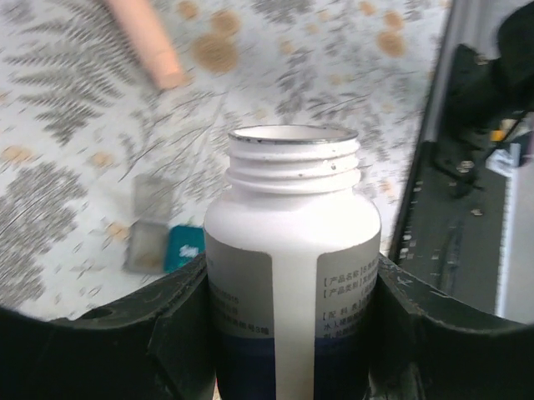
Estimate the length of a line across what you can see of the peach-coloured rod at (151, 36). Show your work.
Physical span ≈ 3.1 cm
Opposite edges: (133, 47), (164, 29)
Span in the image = sqrt((164 - 133)^2 + (47 - 29)^2) = 36 px
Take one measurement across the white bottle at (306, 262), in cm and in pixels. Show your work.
Physical span ≈ 4.4 cm
Opposite edges: (208, 262), (376, 262)
Span in the image = 376 - 208 = 168 px
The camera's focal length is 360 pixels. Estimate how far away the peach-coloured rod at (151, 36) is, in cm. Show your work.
Distance = focal length * physical span / span in the image = 360 * 3.1 / 36 = 31.0 cm
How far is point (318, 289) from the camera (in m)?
0.085
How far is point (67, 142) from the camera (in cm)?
28.7
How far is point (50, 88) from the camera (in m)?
0.295
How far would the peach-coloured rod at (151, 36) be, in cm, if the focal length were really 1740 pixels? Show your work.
Distance = focal length * physical span / span in the image = 1740 * 3.1 / 36 = 149.8 cm
